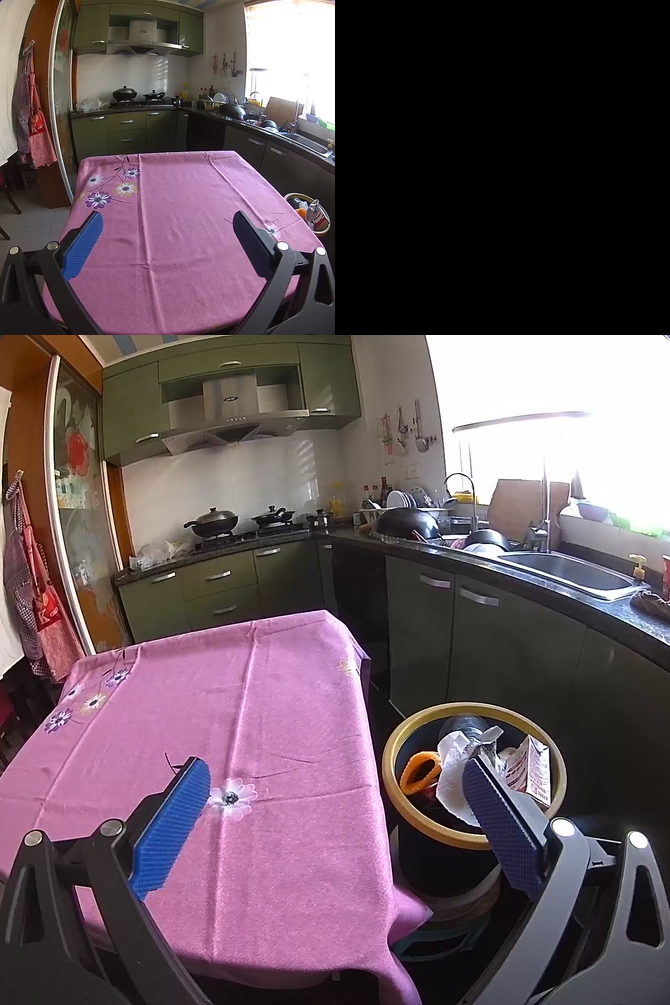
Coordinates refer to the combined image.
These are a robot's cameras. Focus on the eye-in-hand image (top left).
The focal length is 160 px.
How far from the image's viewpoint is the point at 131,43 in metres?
1.393

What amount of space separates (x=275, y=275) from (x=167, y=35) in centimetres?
264.6

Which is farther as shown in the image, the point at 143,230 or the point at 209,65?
the point at 209,65

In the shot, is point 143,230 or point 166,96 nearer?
point 143,230

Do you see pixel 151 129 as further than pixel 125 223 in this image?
Yes

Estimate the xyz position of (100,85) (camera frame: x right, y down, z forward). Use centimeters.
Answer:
(-90.5, -111.7, 180.6)

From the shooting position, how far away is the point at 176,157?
1.919 ft

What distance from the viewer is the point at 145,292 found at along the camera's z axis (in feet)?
0.590

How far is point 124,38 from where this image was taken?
1.544m

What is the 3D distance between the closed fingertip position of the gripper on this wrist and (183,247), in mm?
174

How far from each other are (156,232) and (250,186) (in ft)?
1.065

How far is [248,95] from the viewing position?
149.0 cm

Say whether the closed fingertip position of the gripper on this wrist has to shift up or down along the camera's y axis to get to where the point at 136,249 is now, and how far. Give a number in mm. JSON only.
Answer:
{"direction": "down", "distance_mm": 111}

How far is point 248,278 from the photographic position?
0.630 ft

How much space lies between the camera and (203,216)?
336 mm

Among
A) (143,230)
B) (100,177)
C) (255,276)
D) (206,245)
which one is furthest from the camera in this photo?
(100,177)

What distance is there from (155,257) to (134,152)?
67.95 inches

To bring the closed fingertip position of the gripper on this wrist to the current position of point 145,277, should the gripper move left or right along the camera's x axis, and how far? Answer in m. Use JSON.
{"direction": "left", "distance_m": 0.034}

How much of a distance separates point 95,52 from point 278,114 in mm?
2280

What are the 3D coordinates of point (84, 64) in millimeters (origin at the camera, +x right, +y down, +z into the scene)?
(-1127, -1397, 1593)

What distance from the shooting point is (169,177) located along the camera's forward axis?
48.6 centimetres

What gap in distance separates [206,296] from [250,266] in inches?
3.92

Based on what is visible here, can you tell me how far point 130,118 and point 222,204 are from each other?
5.204 feet

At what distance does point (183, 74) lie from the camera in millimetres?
2180

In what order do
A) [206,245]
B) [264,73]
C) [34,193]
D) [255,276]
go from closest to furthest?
[255,276] < [206,245] < [264,73] < [34,193]

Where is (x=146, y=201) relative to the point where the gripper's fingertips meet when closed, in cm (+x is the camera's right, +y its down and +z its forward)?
(-5.2, 4.6, 25.1)

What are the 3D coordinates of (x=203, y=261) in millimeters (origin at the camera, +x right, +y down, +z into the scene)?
(62, 161, 235)
